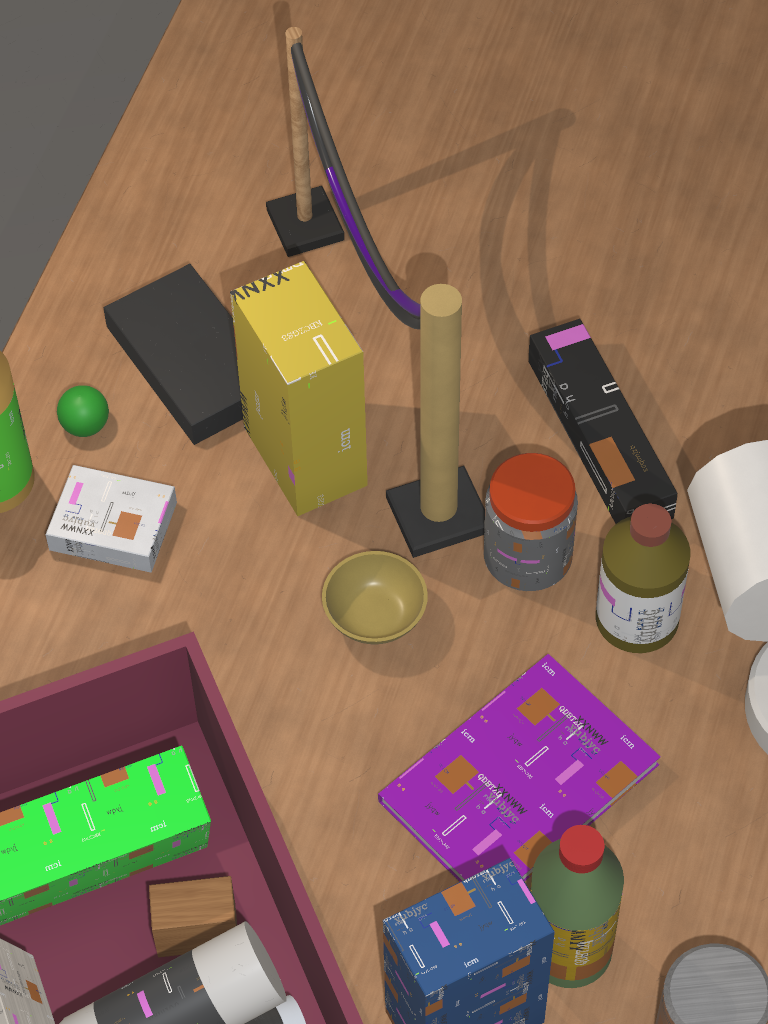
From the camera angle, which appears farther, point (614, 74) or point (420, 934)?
point (614, 74)

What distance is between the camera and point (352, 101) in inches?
89.84

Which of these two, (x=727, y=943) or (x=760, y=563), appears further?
(x=727, y=943)

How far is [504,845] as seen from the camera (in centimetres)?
186.3

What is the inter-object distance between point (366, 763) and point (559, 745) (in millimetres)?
148

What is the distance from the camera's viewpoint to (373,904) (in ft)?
6.08

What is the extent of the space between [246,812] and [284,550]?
0.27m

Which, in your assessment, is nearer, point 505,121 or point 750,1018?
point 750,1018

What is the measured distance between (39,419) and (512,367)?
40.0 cm

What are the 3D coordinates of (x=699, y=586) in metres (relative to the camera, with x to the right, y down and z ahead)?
(0.252, 0.059, 1.999)

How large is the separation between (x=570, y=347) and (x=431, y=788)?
1.352ft

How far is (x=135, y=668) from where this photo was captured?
183.3 cm

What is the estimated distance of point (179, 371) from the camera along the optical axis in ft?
6.83

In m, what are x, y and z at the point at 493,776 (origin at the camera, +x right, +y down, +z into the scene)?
(0.083, 0.200, 1.894)

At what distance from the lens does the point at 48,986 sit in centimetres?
181.9

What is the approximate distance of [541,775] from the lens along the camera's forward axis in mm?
1894

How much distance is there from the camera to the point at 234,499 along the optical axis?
6.722 ft

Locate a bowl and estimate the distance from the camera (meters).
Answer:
[374,597], 1.992 meters
